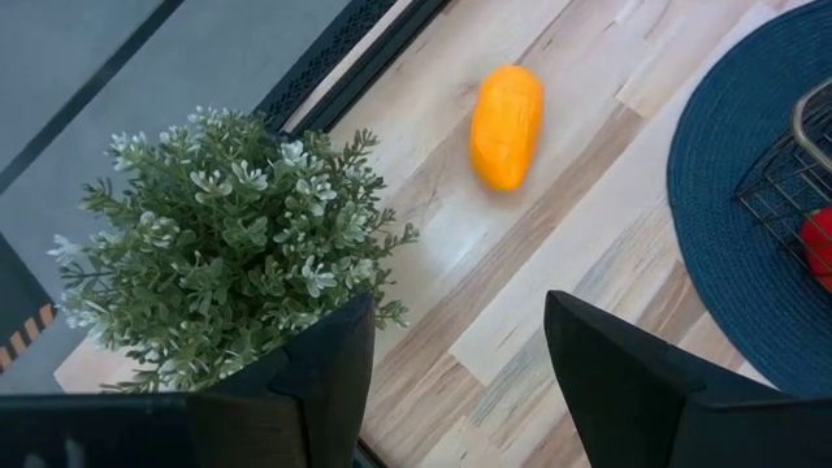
Give me the side offset to the orange pepper, measured from the fingertips.
Answer: Right 6.1 centimetres.
From the wrist camera's point of view, how high or low is the orange pepper relative to the gripper's aim?
Answer: Up 2.4 centimetres.
Estimate how much forward motion is left before the fingertips draw level with the orange pepper.
Answer: 25.5 centimetres.
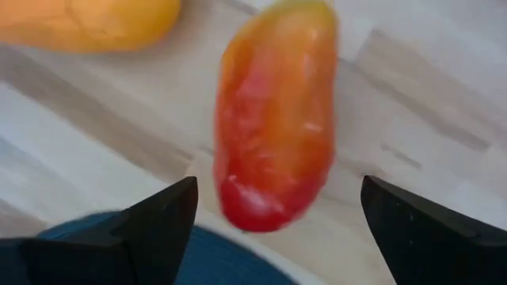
From the wrist camera's point of view, how high or low is the red pepper located at 276,119 relative to the gripper's aim?
Answer: Up 2.8 centimetres.
Estimate how much forward motion is left before the fingertips draw level with the red pepper located at 276,119.
Answer: 1.0 centimetres.
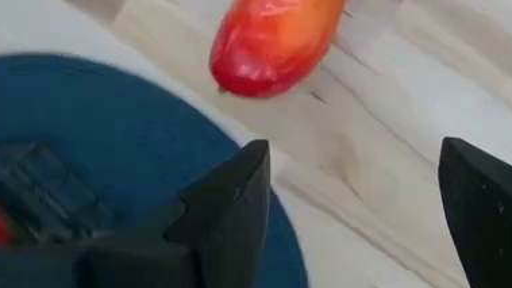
From the wrist camera's point of view, how high or low is the pepper relative to the gripper's aim?
Answer: Up 1.2 centimetres.
Estimate how much forward motion is left before the fingertips draw level with the pepper.
Answer: 13.9 centimetres.
